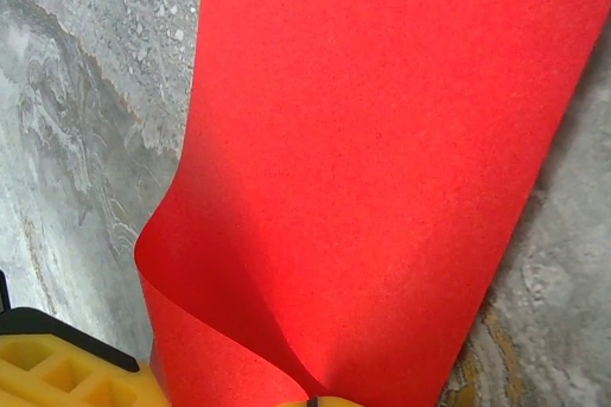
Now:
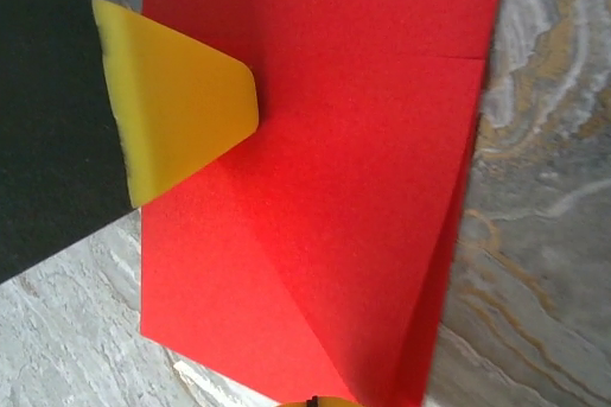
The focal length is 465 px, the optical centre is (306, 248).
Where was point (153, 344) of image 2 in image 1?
out of view
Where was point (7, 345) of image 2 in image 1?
out of view
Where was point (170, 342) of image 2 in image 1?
out of view
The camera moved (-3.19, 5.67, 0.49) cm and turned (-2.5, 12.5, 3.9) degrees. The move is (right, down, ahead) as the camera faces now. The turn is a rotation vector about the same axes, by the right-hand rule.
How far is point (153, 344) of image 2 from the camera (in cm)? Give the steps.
Match in image 1: out of view, so can't triangulate
Depth ≈ 15.3 cm
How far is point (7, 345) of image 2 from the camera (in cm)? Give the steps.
Match in image 1: out of view, so can't triangulate
Depth ≈ 21.2 cm
